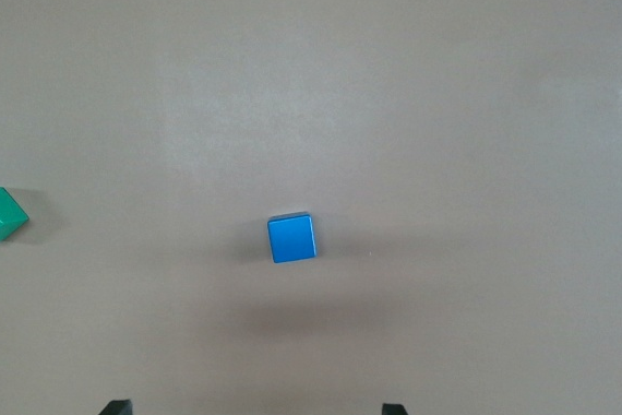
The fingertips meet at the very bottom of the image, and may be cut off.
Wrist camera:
(1) Which way must you shift to be aligned with the blue cube seen at (291,234): left or right? Reply in plain English.
Solution: The blue cube seen at (291,234) is positioned to the gripper's right.
(2) Determine, in the wrist camera frame, whether the TCP must shift up or down to point straight at the blue cube seen at (291,234). Reply in plain English.
Solution: In the camera picture, the jaws need to travel toward the blue cube seen at (291,234) by going up.
(3) In the direction the fingers point, how far is the blue cube seen at (291,234) ahead of the jaws? Reply in plain English.
Solution: Along where the gripper points, the separation between its tips and the blue cube seen at (291,234) is 322 millimetres.
